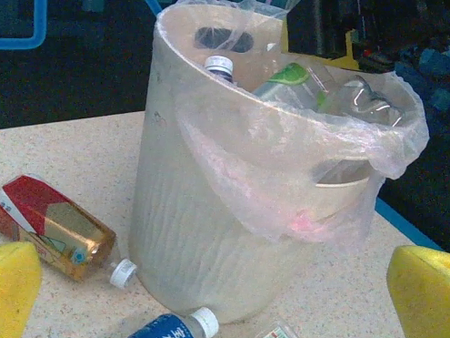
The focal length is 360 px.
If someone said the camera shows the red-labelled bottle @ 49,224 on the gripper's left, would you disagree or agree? Agree
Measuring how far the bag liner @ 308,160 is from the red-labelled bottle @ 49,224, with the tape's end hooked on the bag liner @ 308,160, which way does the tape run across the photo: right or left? Left
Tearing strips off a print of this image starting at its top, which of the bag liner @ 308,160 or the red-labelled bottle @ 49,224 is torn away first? The bag liner
